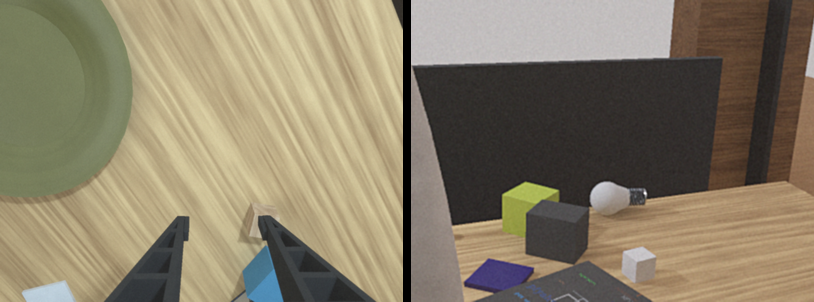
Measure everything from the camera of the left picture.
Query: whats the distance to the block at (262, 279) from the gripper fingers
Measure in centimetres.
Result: 18
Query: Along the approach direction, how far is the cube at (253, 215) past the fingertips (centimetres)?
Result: 13
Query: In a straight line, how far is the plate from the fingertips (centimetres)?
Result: 20
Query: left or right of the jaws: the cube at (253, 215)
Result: right
